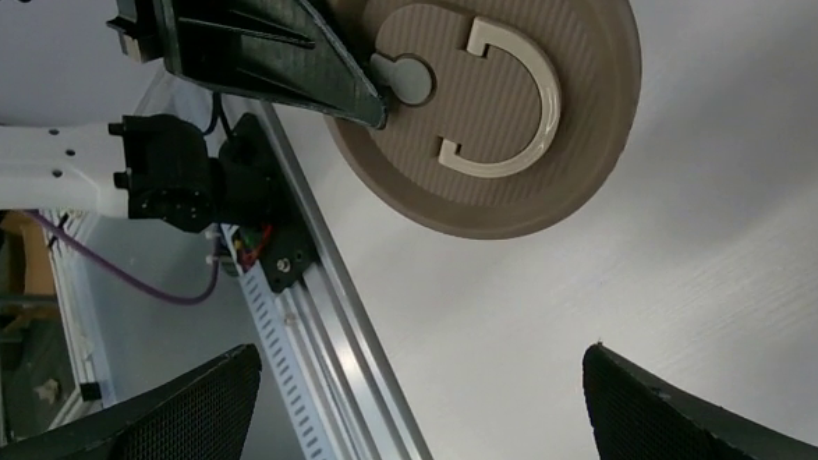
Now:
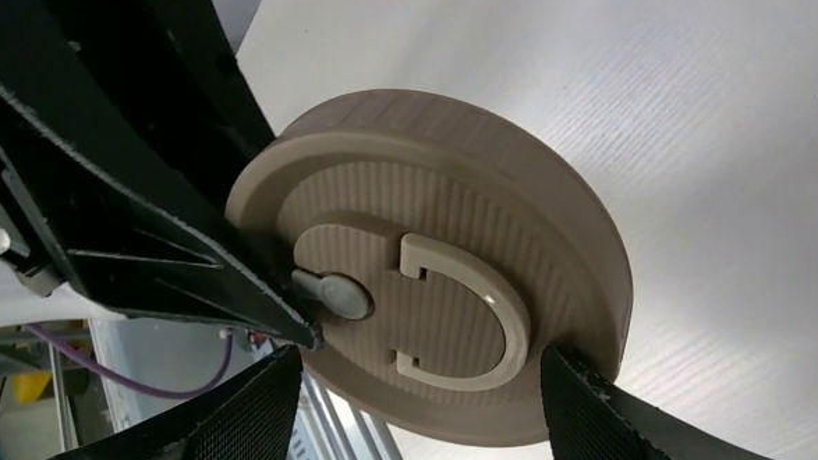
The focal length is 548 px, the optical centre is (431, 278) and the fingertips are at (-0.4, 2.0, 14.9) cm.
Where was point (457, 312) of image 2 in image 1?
[506, 89]
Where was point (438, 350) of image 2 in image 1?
[480, 134]
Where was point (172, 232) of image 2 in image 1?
[277, 5]
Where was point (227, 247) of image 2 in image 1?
[326, 18]
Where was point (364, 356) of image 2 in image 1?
[412, 149]
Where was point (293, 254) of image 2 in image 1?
[375, 39]
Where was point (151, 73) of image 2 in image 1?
out of view
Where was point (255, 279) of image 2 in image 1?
[344, 51]
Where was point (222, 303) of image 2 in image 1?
[299, 87]
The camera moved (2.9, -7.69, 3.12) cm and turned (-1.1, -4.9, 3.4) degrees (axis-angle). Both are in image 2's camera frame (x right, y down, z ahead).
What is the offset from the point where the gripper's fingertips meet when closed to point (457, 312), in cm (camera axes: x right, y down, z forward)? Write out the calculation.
Same point in image 1: (506, 89)
Lens distortion: small
With the camera's turn undone = (506, 89) rotated by (1.1, 4.9, -3.4) degrees = (543, 69)
Shift in y = 69 − 312 = -243 px
Pixels from centre = 69 − 278 = -209 px
Depth = (focal length × move down − pixels from centre × move ahead) ÷ shift = (548 × (-7.69) − (-209) × 3.12) ÷ (-243) = (-4214.12 − (-652.08)) ÷ (-243) = -3562.04 ÷ (-243) = 14.7 cm
Right of the camera = (x − centre x) × depth ÷ focal length = (457 − 431) × 14.7 ÷ 548 = 0.7 cm
Down from the camera = (y − centre y) × depth ÷ focal length = (312 − 278) × 14.7 ÷ 548 = 0.9 cm
From the fingertips = (right, down, depth) − fingertips = (0.7, 0.9, 14.7) − (-0.4, 2.0, 14.9) = (1.1, -1.1, -0.2) cm
Would closing now pinch that exact spot? maybe
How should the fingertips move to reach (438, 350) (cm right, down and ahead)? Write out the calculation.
Same point in image 1: (480, 134)
Lens distortion: small
With the camera's turn undone = (480, 134) rotated by (1.1, 4.9, -3.4) degrees = (519, 117)
Shift in y = 117 − 350 = -233 px
Pixels from centre = 117 − 278 = -161 px
Depth = (focal length × move down − pixels from centre × move ahead) ÷ shift = (548 × (-7.69) − (-161) × 3.12) ÷ (-233) = (-4214.12 − (-502.32)) ÷ (-233) = -3711.8 ÷ (-233) = 15.9 cm
Right of the camera = (x − centre x) × depth ÷ focal length = (438 − 431) × 15.9 ÷ 548 = 0.2 cm
Down from the camera = (y − centre y) × depth ÷ focal length = (350 − 278) × 15.9 ÷ 548 = 2.1 cm
From the fingertips = (right, down, depth) − fingertips = (0.2, 2.1, 15.9) − (-0.4, 2.0, 14.9) = (0.6, 0.1, 1.0) cm
Would closing now pinch that exact spot? maybe
